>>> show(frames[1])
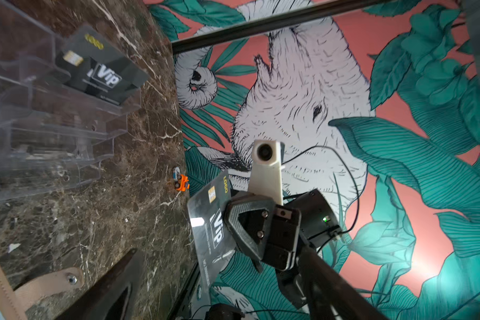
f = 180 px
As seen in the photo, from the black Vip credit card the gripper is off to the right.
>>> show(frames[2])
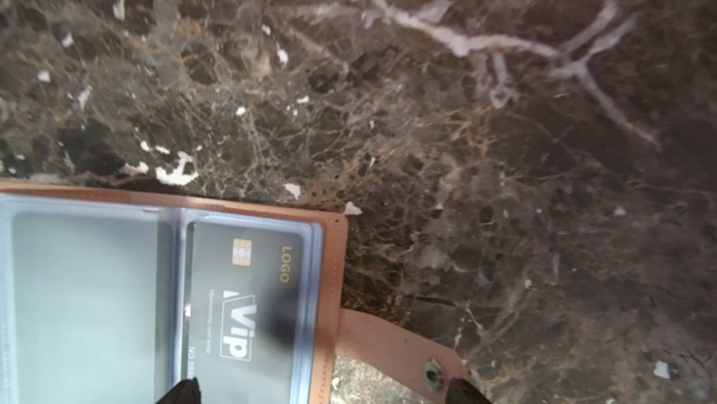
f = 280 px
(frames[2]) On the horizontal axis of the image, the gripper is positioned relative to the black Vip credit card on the right.
